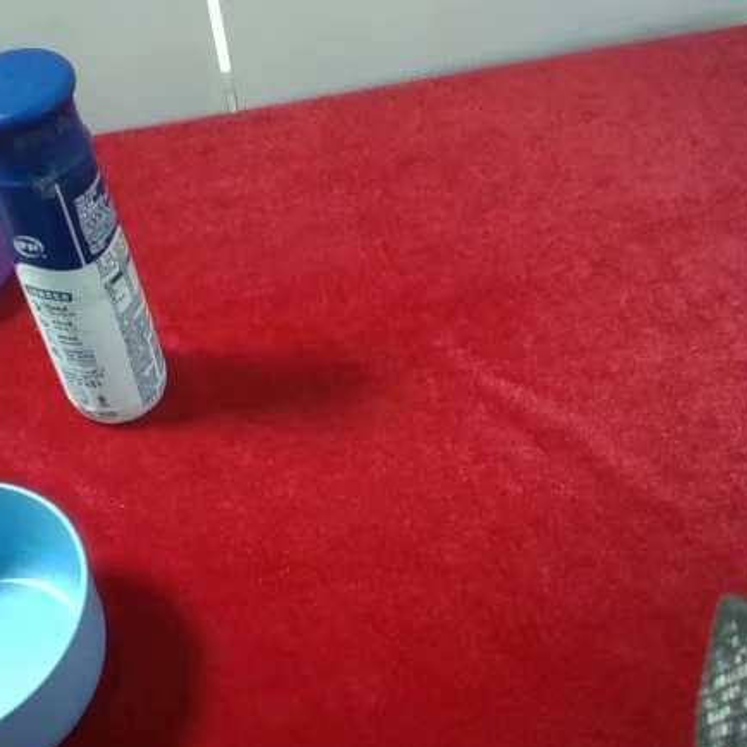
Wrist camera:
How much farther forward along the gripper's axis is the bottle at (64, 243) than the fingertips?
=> About 0.32 m along the axis.
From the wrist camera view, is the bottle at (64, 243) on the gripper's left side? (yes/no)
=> yes
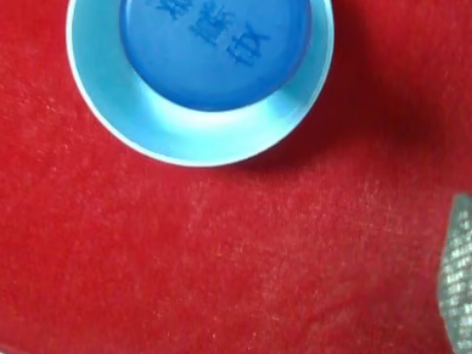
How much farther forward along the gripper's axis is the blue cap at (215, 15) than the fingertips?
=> About 0.08 m along the axis.
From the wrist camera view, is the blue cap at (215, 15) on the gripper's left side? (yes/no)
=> no
